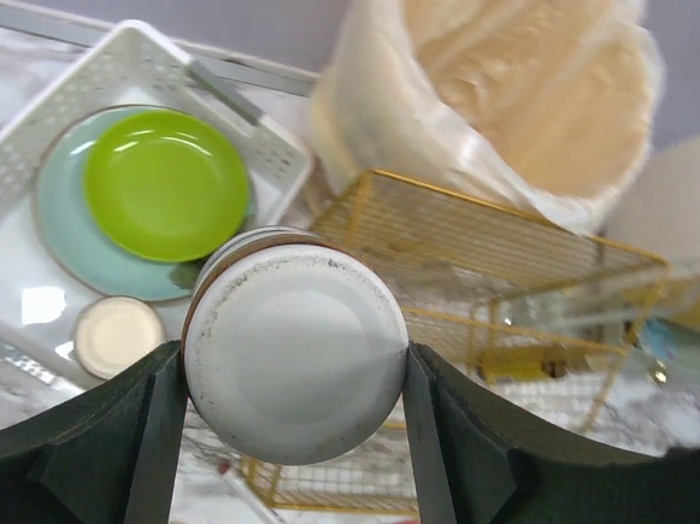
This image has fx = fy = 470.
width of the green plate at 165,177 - 15.1 cm.
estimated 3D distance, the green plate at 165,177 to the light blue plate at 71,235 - 10.2 cm.
